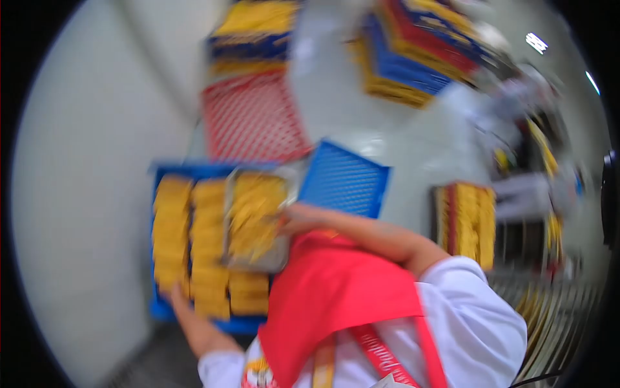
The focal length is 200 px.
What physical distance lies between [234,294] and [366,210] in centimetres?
104.0

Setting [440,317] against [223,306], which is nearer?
[440,317]

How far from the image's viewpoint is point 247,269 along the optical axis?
568mm

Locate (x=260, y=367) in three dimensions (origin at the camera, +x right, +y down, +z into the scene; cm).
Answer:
(-7.2, 22.5, 18.7)

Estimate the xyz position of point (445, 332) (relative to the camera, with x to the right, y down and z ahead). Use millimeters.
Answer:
(137, 140, 139)

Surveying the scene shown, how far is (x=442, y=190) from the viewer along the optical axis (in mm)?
1278

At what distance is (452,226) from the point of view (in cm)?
118.4

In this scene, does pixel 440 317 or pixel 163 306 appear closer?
pixel 440 317

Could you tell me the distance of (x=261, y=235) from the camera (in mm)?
586

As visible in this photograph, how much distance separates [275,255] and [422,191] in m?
1.546

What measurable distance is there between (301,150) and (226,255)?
89.6 centimetres

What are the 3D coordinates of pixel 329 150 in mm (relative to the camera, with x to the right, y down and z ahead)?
(103, -331, 1324)

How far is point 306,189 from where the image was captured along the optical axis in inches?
51.37

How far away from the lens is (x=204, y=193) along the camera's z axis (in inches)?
22.54

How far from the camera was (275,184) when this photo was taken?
23.26 inches

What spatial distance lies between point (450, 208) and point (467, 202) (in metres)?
0.196

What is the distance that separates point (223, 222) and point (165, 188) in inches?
9.85

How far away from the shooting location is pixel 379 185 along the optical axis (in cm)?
136.4

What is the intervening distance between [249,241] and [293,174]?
769mm

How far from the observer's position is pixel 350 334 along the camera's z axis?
0.660 feet
